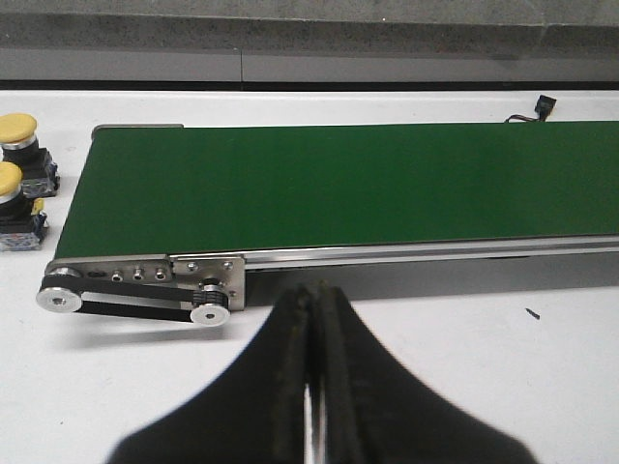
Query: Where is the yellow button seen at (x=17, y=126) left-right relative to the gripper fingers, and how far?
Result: Best guess: 24.9 centimetres to the left.
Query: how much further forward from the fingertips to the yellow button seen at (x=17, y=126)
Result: Approx. 32.3 centimetres.
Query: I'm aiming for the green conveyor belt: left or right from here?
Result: It's left for the green conveyor belt.
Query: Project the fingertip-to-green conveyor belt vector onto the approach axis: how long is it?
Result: That'd be 26.9 centimetres.
